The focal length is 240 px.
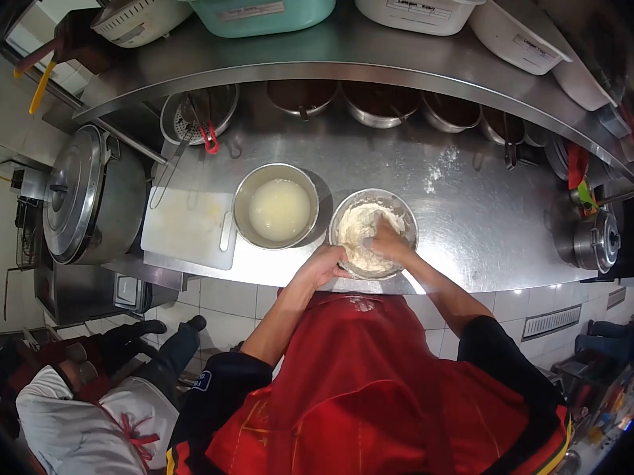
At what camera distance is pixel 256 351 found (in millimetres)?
384

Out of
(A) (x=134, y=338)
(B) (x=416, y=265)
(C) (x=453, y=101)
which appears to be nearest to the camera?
(B) (x=416, y=265)

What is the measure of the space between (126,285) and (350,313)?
122.0 centimetres

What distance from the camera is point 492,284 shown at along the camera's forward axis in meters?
0.54

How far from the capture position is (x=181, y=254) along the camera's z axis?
1.950ft

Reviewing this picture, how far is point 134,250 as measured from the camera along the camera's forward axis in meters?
0.84

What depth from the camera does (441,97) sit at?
510 mm

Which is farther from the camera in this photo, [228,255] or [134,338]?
[134,338]

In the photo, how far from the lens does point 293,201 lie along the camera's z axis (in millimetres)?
568

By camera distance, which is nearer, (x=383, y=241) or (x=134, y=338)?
(x=383, y=241)

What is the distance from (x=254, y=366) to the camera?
0.38 metres

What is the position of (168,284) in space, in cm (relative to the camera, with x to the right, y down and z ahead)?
(-62.4, 20.6, 87.7)

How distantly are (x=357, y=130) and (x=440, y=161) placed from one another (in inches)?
9.76

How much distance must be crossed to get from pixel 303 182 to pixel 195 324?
1.30 m

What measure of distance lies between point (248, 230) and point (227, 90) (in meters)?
0.43

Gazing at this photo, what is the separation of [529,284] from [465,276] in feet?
0.91

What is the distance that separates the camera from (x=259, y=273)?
2.183ft

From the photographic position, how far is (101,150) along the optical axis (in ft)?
1.59

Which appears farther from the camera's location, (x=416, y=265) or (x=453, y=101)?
(x=453, y=101)

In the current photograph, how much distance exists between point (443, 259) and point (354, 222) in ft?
0.83

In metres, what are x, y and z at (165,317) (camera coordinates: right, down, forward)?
(-1.067, 0.585, 1.426)

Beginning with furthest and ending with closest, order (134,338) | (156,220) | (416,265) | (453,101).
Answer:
(134,338) → (156,220) → (453,101) → (416,265)

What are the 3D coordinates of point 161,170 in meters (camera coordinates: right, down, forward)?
(-0.482, -0.202, 0.622)
